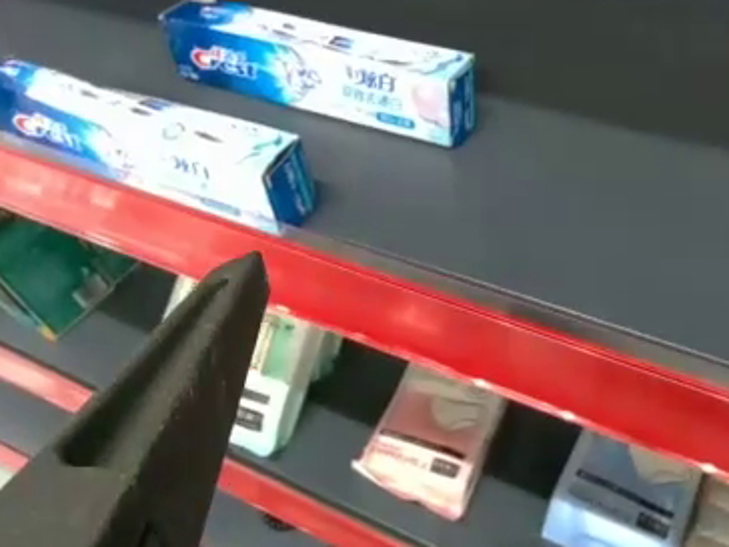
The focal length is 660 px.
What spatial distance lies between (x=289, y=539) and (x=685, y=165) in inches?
33.91

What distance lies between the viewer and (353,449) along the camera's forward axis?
0.683 meters

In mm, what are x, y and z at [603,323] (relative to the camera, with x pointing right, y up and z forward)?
(97, -21, 255)

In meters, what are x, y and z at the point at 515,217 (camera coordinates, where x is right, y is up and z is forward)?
(0.072, 0.026, 0.304)

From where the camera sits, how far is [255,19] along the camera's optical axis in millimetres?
402

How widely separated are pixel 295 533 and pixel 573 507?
1.812 ft

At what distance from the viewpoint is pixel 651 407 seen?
249mm

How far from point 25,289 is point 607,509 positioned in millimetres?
673

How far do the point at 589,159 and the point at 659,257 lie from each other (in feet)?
0.243

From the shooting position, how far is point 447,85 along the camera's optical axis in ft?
1.051

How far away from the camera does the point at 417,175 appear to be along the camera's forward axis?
0.335 meters

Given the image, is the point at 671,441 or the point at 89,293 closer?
the point at 671,441

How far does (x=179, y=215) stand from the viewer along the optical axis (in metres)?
0.346

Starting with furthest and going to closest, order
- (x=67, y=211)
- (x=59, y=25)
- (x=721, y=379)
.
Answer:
(x=59, y=25) → (x=67, y=211) → (x=721, y=379)

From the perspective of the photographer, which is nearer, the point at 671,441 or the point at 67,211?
the point at 671,441

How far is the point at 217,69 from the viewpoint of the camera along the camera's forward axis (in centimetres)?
42.2

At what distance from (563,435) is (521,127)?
40.1 cm

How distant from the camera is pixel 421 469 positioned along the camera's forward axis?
0.616 meters

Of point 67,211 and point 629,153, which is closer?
point 629,153

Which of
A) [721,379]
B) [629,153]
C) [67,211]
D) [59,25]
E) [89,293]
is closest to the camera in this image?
[721,379]

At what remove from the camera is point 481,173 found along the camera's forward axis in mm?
328

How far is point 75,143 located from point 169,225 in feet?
0.247

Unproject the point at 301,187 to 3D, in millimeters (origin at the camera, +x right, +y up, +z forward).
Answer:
(-28, 40, 319)
